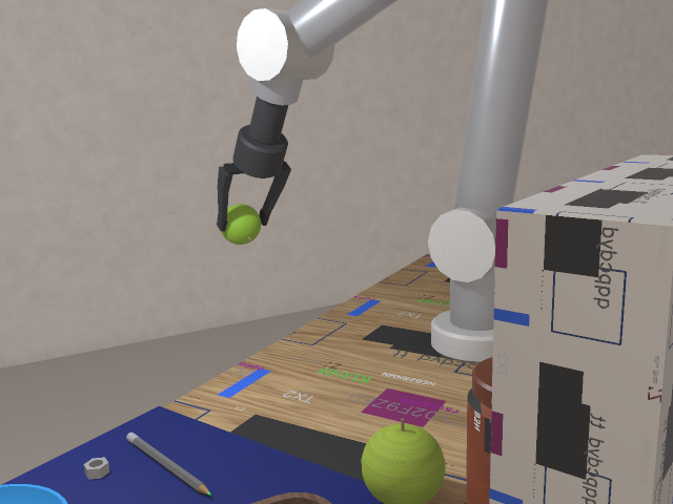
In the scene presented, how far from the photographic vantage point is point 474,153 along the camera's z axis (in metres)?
0.790

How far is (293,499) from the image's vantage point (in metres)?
0.551

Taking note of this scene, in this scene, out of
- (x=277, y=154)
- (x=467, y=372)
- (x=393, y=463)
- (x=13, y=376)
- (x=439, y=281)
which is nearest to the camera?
(x=393, y=463)

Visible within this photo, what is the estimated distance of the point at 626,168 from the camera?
340mm

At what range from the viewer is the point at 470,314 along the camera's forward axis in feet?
2.754

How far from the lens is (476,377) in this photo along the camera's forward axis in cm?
45.3

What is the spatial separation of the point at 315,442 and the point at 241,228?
48.8 centimetres

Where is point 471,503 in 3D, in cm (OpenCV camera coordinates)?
(9.4, 17.6, 46.9)

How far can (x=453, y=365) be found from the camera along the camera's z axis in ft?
2.709

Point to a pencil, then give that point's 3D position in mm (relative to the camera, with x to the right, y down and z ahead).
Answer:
(168, 464), at (-153, 195, 615)

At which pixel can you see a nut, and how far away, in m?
(96, 468), 0.607 m

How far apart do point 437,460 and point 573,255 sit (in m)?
0.346

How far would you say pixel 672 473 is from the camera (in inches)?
10.23

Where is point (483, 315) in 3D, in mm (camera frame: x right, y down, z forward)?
(182, 79, 836)

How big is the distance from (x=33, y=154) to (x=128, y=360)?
35.18 inches

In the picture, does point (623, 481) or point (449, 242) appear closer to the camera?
point (623, 481)

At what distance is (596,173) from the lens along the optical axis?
1.067 ft

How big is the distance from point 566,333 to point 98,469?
1.645 ft
